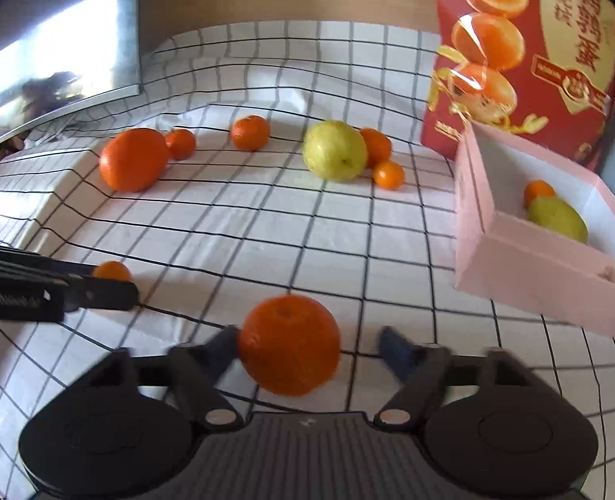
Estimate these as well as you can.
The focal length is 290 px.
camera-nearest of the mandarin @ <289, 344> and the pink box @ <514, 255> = mandarin
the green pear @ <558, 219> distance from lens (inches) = 6.7
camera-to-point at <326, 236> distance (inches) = 8.9
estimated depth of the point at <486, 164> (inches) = 11.3
